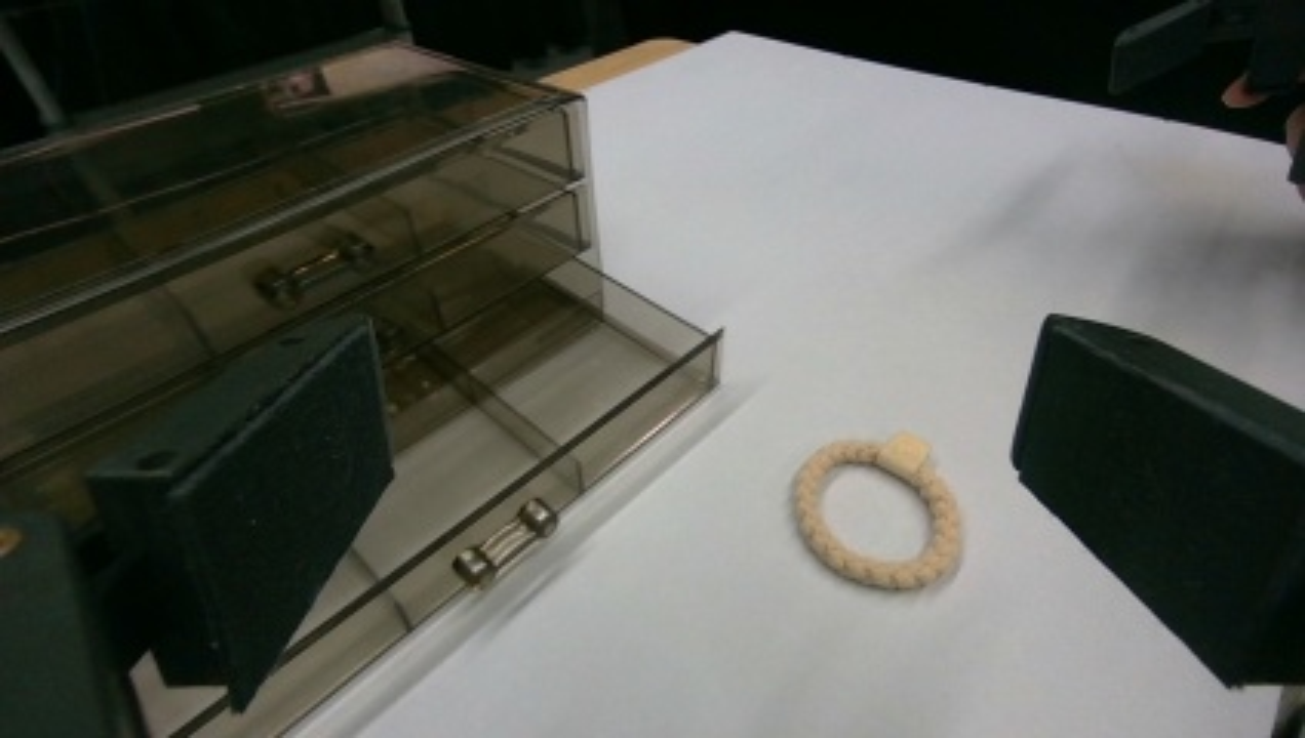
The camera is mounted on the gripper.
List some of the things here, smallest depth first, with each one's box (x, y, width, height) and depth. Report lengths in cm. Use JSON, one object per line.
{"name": "transparent plastic drawer box", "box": [0, 43, 720, 692], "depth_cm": 23.3}
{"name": "beige braided ring", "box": [797, 434, 163, 156], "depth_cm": 24.2}

